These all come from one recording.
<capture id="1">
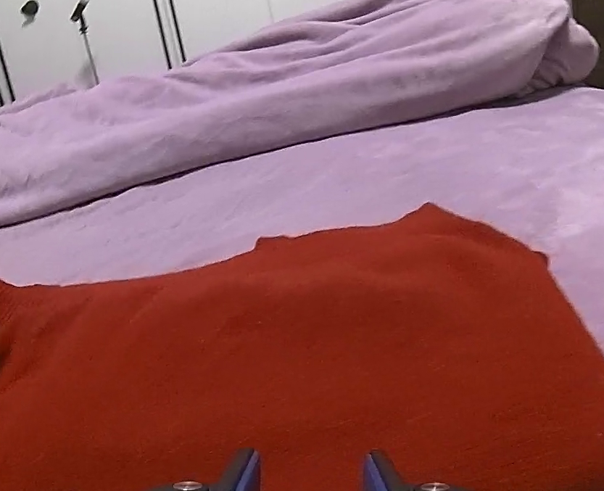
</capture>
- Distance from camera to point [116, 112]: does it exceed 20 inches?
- yes
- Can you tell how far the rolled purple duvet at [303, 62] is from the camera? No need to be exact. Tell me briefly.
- Looks like 30 inches.
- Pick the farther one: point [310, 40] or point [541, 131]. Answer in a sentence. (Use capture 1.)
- Point [310, 40] is further away.
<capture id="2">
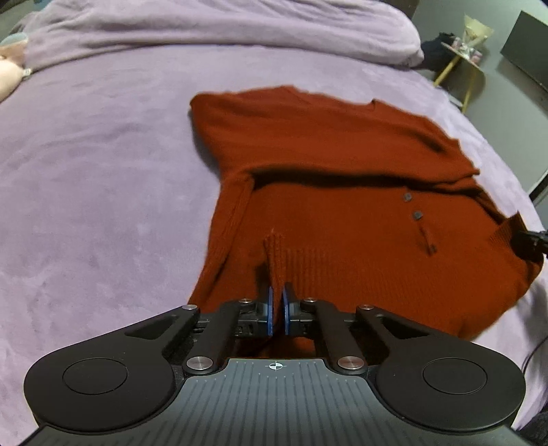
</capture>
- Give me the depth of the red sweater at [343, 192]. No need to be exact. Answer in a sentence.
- The camera is 10 inches from the red sweater at [343, 192].
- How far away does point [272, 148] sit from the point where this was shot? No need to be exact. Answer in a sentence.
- It's 10 inches away.
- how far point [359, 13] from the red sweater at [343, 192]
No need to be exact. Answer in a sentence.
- The distance is about 34 inches.
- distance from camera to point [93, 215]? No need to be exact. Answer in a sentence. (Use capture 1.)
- Point [93, 215] sits about 25 inches away.
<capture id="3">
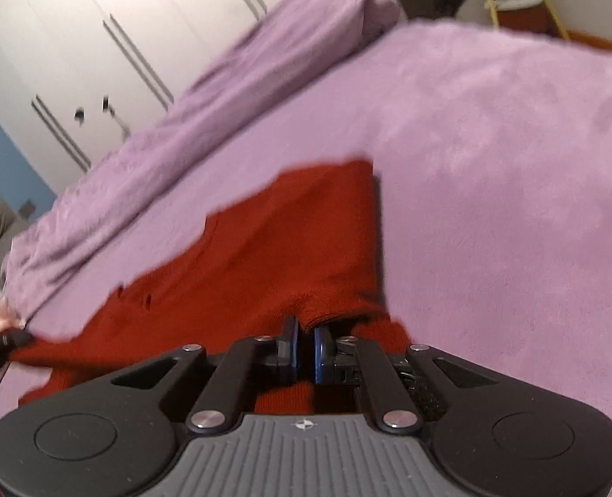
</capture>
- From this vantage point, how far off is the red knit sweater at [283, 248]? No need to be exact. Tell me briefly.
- Somewhere near 9 inches.
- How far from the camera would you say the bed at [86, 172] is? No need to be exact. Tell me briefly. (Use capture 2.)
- Somewhere near 9 inches.
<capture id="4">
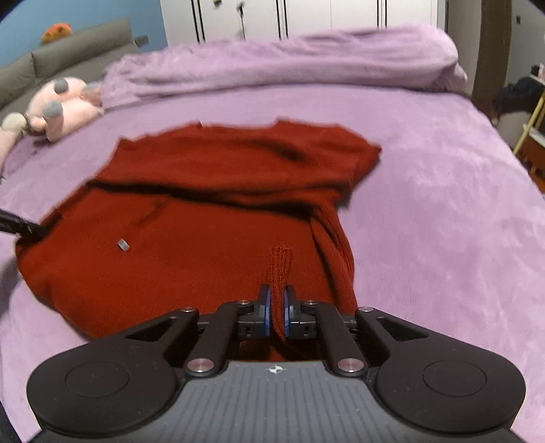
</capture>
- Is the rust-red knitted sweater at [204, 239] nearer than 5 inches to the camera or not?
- no
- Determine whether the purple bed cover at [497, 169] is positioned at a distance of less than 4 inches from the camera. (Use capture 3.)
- no
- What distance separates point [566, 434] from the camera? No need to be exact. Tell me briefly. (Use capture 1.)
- 6 inches from the camera.
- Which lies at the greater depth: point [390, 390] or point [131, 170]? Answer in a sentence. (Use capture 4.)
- Point [131, 170] is the more distant one.
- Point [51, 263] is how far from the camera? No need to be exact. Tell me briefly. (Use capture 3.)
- Around 28 inches.
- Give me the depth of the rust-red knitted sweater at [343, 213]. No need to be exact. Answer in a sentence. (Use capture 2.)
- I'd estimate 9 inches.
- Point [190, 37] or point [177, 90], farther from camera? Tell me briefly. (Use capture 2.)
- Point [190, 37], I'd say.
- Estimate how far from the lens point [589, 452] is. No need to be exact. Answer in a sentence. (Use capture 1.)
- It's 5 inches away.
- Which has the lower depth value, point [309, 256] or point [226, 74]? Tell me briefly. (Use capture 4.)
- Should be point [309, 256].
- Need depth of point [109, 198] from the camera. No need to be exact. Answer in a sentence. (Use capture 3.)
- The camera is 28 inches from point [109, 198].
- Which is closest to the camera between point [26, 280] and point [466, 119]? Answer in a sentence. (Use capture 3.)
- Point [466, 119] is the nearer one.
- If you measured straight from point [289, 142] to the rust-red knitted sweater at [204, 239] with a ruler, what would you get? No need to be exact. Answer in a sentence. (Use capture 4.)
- My estimate is 7 inches.
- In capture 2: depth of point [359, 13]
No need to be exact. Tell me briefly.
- 25 inches or so.
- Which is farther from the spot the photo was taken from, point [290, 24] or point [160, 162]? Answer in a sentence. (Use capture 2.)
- That's point [290, 24].
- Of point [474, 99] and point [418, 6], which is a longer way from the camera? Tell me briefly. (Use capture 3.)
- Point [418, 6], by depth.
